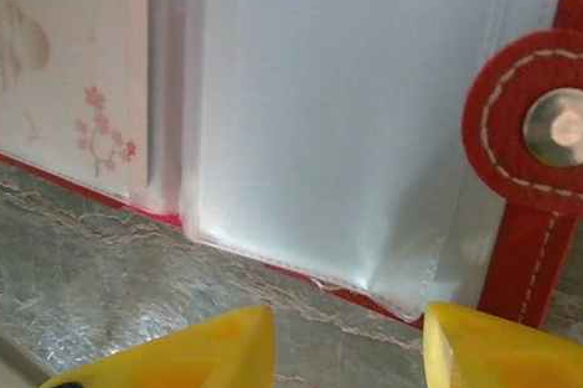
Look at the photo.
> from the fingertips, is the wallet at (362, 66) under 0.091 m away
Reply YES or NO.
YES
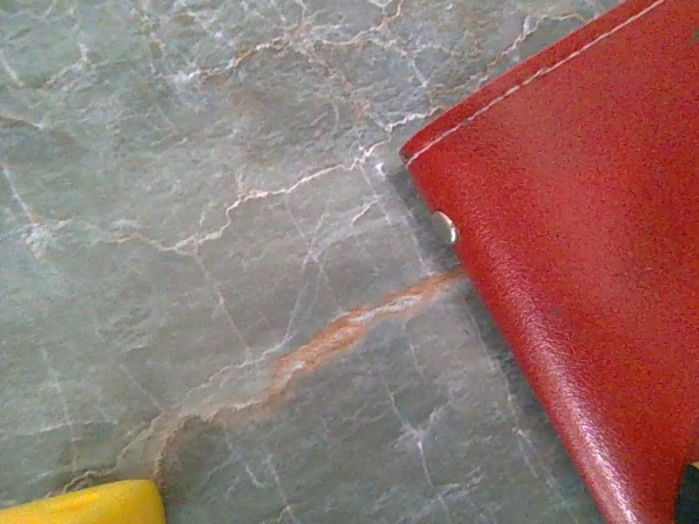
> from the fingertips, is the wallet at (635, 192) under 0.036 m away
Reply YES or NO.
NO
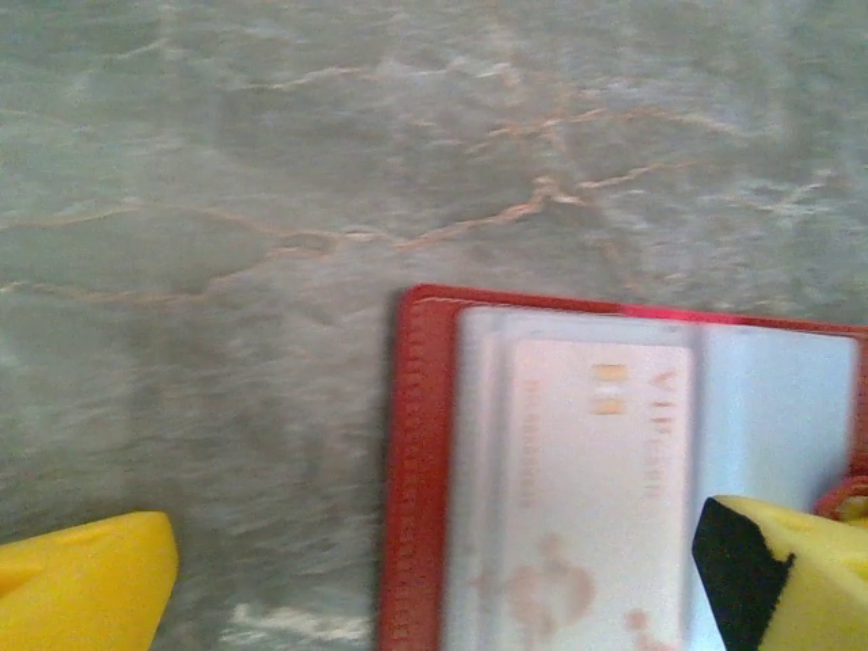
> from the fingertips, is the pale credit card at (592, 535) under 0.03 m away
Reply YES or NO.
NO
